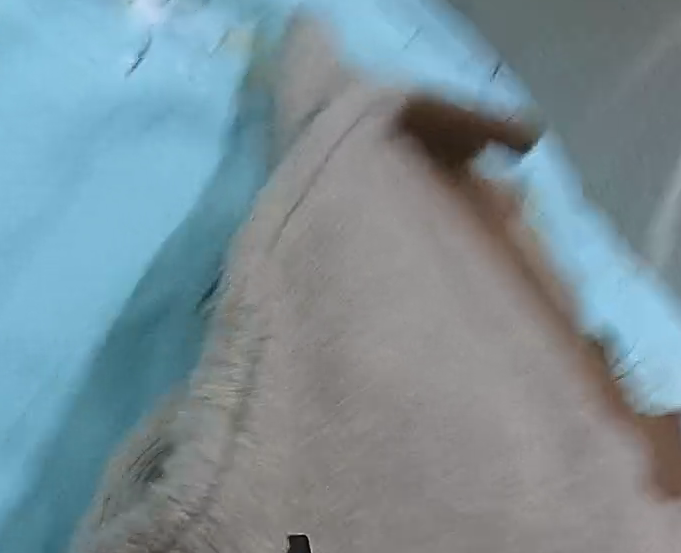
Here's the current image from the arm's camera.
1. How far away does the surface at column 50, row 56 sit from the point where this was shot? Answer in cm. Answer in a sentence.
The distance from the camera to the surface at column 50, row 56 is 16.2 centimetres.
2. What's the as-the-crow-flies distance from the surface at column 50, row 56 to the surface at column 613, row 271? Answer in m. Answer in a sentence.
The 3D distance between the surface at column 50, row 56 and the surface at column 613, row 271 comes to 0.506 metres.
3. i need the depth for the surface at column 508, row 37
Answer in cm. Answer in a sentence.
From where the picture was taken, the surface at column 508, row 37 is about 46.2 centimetres away.
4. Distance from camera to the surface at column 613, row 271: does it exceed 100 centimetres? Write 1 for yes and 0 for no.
0
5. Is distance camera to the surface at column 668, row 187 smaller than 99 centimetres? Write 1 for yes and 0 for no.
1
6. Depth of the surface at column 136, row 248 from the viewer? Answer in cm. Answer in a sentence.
The estimated depth of the surface at column 136, row 248 from the camera is 15.8 centimetres.
